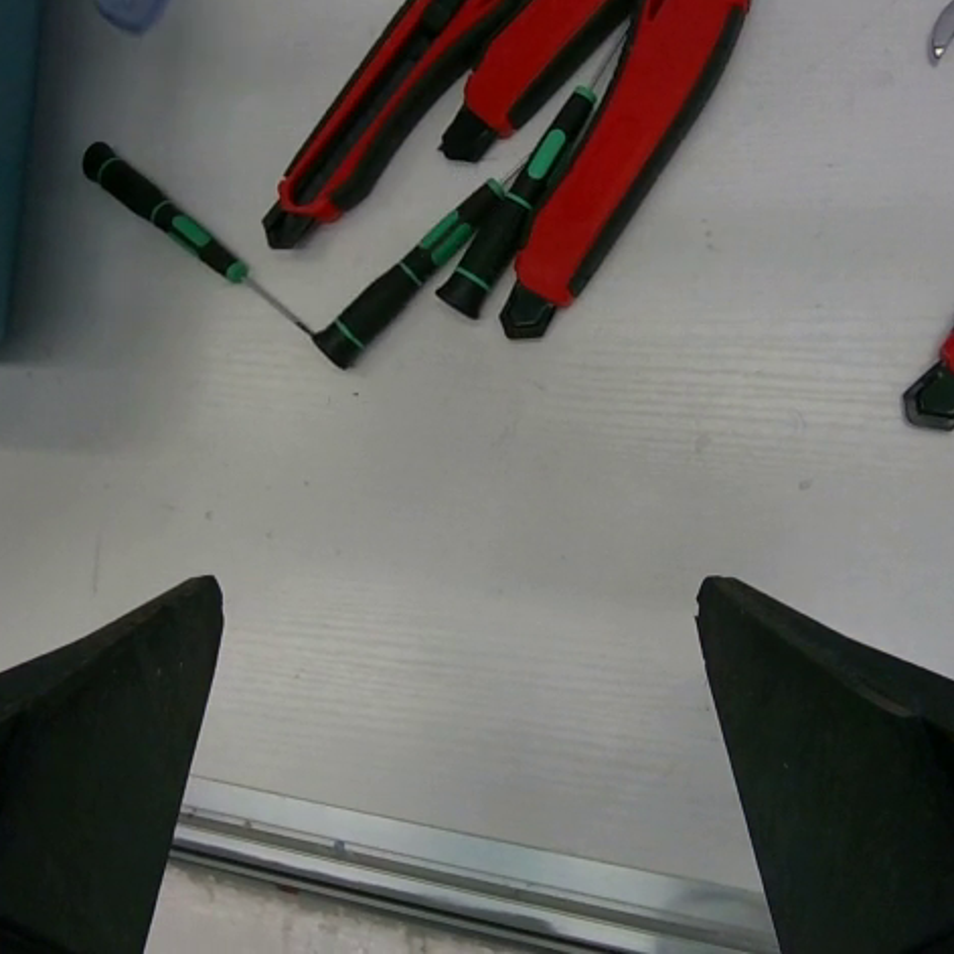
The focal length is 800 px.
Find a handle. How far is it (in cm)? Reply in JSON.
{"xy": [489, 256], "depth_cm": 30.6}
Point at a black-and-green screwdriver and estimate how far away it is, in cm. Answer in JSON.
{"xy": [106, 169], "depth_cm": 36.0}
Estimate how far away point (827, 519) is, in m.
0.281
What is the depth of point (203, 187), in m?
0.361
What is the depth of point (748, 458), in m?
0.290
